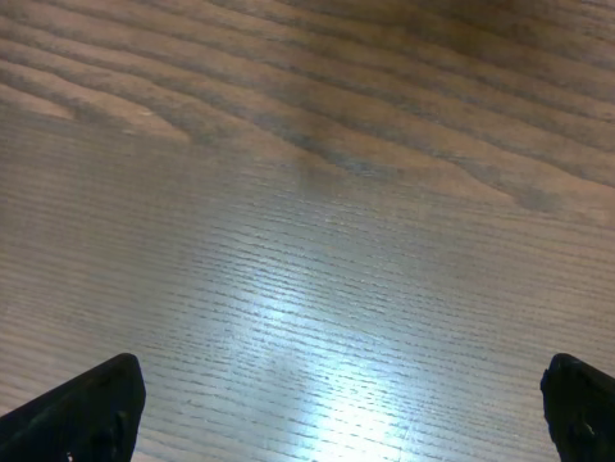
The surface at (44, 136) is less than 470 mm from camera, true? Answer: Yes.
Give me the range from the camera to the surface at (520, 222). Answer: Approx. 196 mm.
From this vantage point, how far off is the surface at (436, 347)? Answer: Approx. 211 mm.
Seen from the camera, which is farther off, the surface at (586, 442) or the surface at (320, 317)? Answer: The surface at (320, 317).
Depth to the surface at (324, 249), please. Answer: Approx. 210 mm.
